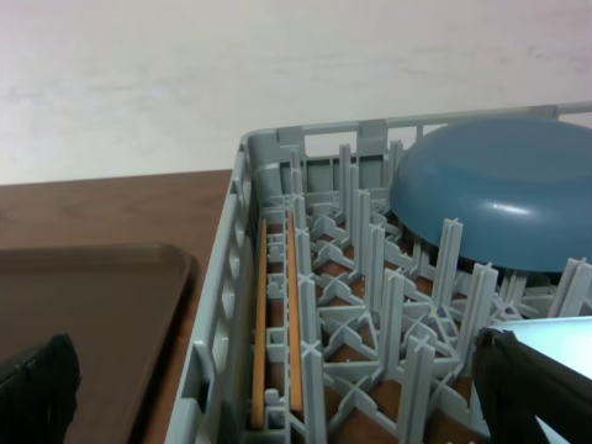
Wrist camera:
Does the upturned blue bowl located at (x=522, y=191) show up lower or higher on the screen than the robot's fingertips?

Higher

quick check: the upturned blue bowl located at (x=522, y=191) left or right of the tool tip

Right

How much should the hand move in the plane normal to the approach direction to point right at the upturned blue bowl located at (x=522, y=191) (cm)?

18.1cm to the right, 2.8cm down

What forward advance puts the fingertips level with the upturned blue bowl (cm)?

19.5cm

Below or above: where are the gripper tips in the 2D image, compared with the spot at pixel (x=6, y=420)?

Above

